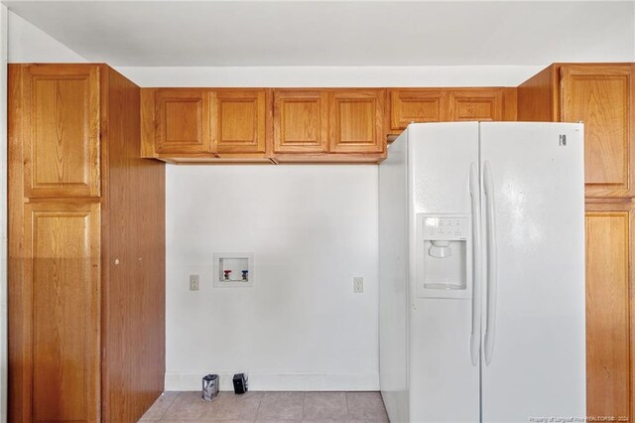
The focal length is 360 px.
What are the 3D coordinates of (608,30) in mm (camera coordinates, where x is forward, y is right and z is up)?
(2039, 1655, 1029)

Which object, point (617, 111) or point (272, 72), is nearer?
point (617, 111)

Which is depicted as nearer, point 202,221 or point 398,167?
point 398,167

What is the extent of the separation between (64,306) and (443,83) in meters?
2.66

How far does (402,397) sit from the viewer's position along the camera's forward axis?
1826mm

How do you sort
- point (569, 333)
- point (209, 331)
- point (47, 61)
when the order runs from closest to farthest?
point (569, 333) < point (47, 61) < point (209, 331)

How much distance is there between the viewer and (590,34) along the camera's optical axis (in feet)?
6.81

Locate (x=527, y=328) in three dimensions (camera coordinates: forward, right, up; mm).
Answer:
(1635, 956, -531)

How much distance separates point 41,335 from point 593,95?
313 cm

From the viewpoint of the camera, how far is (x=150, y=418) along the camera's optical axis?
2248mm

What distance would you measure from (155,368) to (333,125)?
203 centimetres

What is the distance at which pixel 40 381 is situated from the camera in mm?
1854

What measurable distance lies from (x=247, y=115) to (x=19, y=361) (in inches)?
71.1

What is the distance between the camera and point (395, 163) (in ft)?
6.54

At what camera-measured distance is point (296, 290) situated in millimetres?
2611

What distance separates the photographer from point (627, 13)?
1866 millimetres

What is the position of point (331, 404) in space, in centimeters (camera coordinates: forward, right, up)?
(240, 10, -129)

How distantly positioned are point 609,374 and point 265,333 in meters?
2.04

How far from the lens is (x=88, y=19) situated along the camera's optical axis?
1.88m

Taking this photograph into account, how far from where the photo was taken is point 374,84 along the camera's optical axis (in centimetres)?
249

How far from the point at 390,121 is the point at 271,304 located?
152cm

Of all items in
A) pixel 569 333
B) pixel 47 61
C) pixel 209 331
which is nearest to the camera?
pixel 569 333
